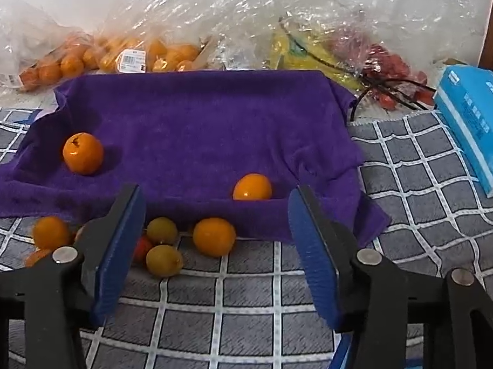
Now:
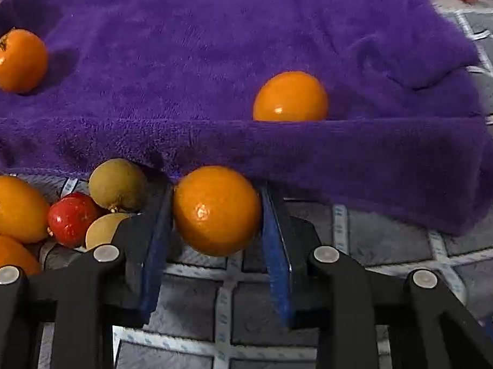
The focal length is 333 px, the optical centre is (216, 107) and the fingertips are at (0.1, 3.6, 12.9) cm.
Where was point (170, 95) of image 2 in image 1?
[184, 183]
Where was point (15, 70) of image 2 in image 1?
[86, 161]
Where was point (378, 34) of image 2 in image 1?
[310, 147]
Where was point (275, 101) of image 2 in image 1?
[244, 189]
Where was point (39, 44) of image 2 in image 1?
[99, 145]
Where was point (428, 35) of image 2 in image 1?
[338, 148]
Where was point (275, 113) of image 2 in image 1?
[243, 196]
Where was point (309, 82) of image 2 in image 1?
[263, 179]
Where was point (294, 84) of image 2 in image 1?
[254, 181]
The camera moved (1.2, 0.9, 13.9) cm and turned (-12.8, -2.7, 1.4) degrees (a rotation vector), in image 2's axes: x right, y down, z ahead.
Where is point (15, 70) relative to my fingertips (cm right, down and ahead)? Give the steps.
Match in image 1: (86, 161)
Lens distortion: too large to triangulate
Depth by eye ~ 18.5 cm
Right of the camera ~ -12.9 cm
Down from the camera ~ -2.4 cm
From the fingertips = (right, down, depth) - fingertips = (-12.9, -2.4, 18.5) - (0.1, 3.6, 12.9) = (-13.0, -6.0, 5.6) cm
Between the fingers? no
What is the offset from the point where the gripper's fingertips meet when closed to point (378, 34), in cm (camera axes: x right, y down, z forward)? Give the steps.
Match in image 1: (310, 147)
Lens distortion: too large to triangulate
Depth by eye ~ 18.6 cm
Right of the camera ~ 10.1 cm
Down from the camera ~ -4.5 cm
From the fingertips = (right, down, depth) - fingertips = (10.1, -4.5, 18.6) - (0.1, 3.6, 12.9) = (10.0, -8.1, 5.7) cm
Between the fingers? no
